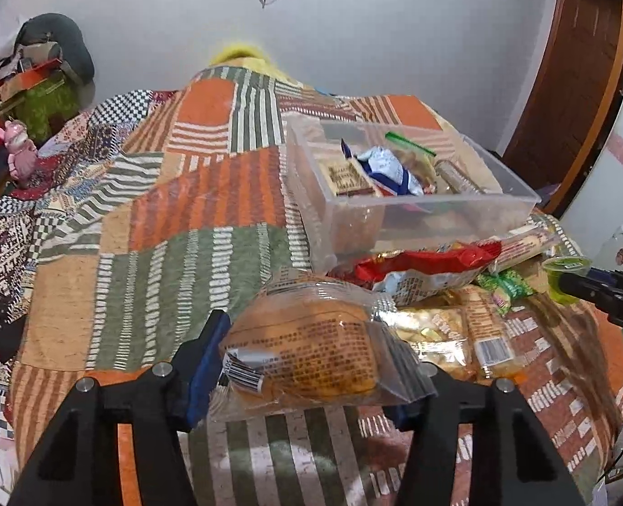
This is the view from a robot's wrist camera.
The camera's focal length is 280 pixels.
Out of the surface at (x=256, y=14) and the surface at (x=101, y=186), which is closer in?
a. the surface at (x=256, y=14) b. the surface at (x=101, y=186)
b

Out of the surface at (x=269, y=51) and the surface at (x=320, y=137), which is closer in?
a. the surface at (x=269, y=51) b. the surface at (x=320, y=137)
b

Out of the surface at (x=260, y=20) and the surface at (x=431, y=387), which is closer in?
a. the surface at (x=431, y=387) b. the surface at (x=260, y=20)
a

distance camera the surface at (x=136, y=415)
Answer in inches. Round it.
2 inches

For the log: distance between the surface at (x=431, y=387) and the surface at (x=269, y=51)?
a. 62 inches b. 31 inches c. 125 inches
a

